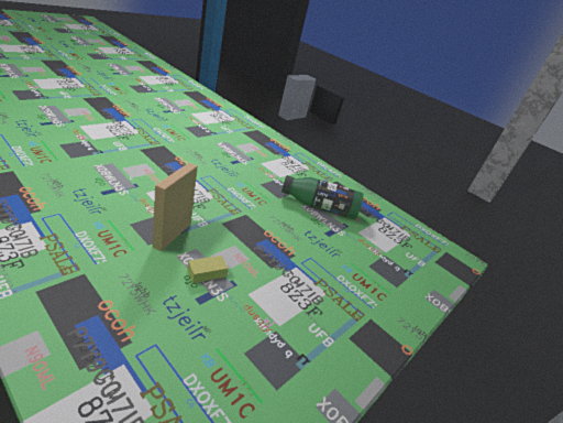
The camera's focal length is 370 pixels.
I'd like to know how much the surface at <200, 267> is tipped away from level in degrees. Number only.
2

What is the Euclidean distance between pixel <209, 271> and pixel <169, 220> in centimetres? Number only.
8.0

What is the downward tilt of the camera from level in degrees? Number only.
34

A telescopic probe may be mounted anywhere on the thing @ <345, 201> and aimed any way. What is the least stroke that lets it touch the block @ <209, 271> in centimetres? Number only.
18.9

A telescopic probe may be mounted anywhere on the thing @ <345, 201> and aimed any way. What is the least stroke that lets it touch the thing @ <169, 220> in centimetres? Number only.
16.3

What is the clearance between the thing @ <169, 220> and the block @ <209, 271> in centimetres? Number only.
4.3

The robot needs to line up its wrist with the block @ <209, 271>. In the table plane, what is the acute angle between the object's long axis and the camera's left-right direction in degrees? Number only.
27

